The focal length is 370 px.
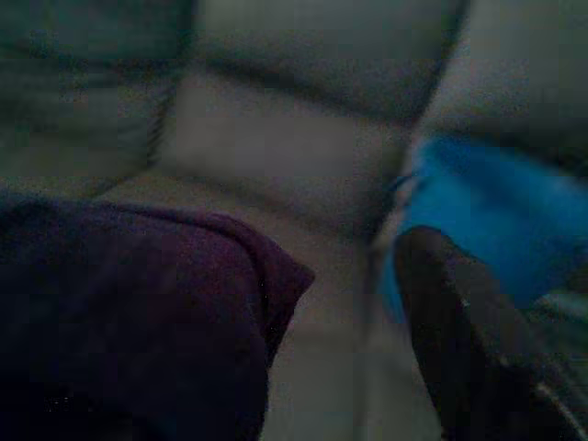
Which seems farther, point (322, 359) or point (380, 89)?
point (380, 89)

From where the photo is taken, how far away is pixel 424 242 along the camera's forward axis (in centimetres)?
8.7

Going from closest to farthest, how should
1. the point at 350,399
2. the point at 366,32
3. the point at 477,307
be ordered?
1. the point at 477,307
2. the point at 350,399
3. the point at 366,32

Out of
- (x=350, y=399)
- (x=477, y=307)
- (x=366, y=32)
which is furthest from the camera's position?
(x=366, y=32)

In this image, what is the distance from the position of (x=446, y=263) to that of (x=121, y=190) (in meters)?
0.668

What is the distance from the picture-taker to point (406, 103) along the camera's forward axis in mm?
677

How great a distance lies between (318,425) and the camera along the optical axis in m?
0.396

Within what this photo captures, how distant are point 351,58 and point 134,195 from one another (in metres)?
0.450

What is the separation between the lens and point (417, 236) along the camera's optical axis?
92mm

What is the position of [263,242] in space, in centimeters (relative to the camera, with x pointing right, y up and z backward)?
(-0.9, -0.8, -11.2)

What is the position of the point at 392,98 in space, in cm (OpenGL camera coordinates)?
(17.9, 21.4, -67.4)

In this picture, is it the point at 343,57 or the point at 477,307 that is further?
the point at 343,57

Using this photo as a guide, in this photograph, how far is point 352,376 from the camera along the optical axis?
1.499 ft

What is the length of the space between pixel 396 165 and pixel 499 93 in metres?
0.203

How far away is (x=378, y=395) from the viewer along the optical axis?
1.448 ft

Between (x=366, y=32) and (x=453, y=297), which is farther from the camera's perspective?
(x=366, y=32)

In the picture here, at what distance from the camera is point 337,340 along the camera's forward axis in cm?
50.1

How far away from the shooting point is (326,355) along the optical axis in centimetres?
47.6

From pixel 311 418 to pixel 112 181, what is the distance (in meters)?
0.522

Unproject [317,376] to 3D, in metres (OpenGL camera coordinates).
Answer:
(0.028, -0.193, -0.446)

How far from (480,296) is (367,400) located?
42.1 centimetres

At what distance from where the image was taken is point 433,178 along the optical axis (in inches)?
18.26

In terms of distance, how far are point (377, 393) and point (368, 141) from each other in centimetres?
43.4
